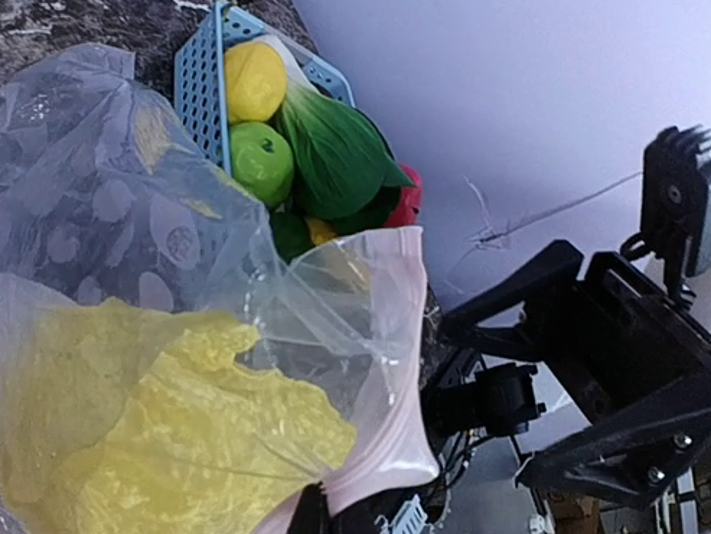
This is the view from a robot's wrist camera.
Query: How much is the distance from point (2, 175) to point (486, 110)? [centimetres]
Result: ~65.5 centimetres
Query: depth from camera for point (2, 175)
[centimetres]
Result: ~24.6 centimetres
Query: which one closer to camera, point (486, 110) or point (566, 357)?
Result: point (566, 357)
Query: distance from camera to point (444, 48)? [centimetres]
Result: ~71.6 centimetres
